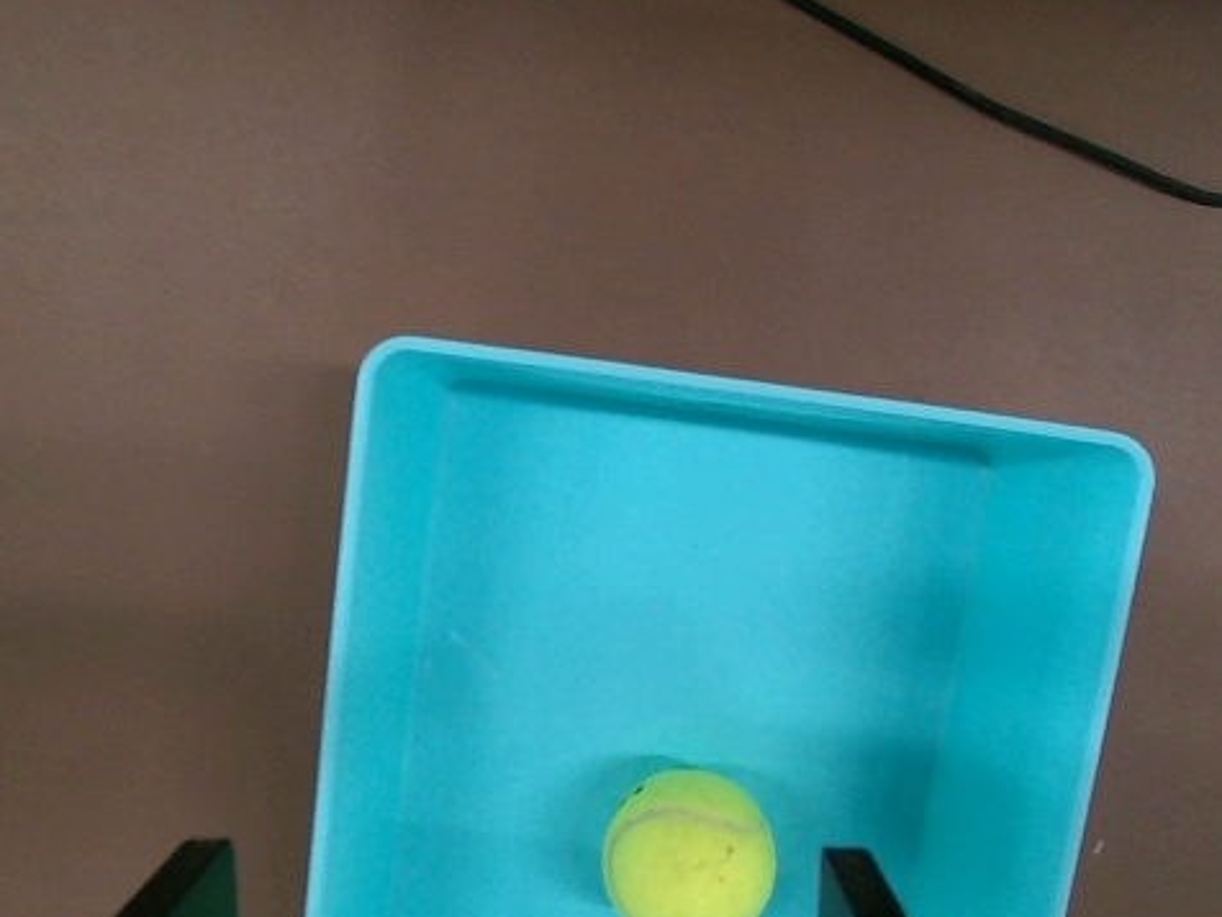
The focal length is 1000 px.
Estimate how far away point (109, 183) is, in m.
0.382
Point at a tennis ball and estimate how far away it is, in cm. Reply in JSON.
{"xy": [689, 856], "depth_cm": 35.1}
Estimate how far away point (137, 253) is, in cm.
38.5
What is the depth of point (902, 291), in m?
0.390
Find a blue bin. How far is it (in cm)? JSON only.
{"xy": [614, 574], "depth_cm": 40.0}
